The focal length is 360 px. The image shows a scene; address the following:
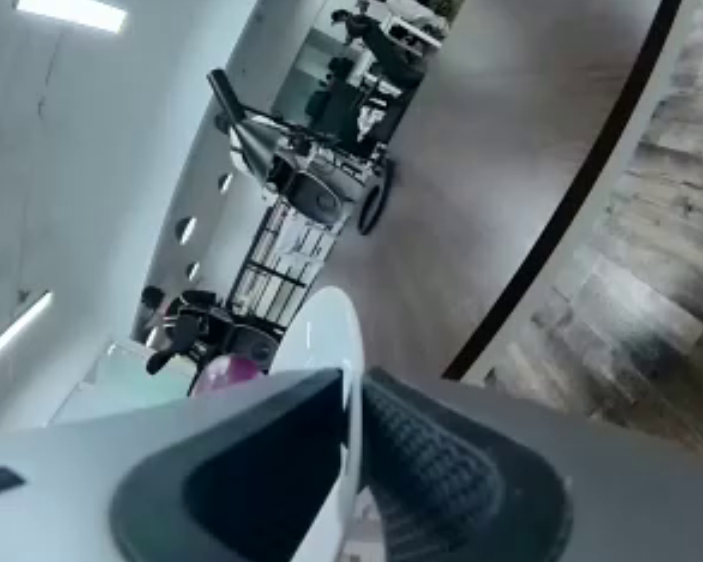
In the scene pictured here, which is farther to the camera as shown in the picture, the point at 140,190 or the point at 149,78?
the point at 140,190

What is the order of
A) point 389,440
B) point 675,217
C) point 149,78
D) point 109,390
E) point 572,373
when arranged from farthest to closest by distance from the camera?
point 109,390
point 149,78
point 572,373
point 675,217
point 389,440

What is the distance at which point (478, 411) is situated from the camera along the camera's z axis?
3.29 inches

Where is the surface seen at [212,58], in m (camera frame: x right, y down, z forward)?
(-1.571, -2.372, 3.361)

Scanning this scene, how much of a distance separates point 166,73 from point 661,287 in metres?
4.455

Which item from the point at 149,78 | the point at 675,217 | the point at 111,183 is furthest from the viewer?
the point at 111,183

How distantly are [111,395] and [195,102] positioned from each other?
3764 mm

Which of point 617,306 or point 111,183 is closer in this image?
point 617,306

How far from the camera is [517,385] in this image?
1.221 m

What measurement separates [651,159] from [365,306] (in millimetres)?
1041

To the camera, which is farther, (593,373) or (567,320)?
(567,320)

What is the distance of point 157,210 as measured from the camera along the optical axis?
158.67 inches

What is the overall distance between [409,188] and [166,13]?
13.423 ft

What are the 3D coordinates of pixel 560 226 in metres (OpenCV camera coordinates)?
(0.195, -0.044, 0.309)

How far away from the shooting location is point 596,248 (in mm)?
1064

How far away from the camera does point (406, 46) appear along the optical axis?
12.393ft

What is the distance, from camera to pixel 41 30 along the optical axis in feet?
6.479

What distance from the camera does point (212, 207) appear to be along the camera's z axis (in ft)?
13.959

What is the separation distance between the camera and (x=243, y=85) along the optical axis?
13.739 feet

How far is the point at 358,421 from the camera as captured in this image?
0.108 m

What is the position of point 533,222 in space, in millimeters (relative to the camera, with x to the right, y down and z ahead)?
(177, -52, 327)

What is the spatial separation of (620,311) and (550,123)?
0.846 meters

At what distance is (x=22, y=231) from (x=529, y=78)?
451.3 centimetres
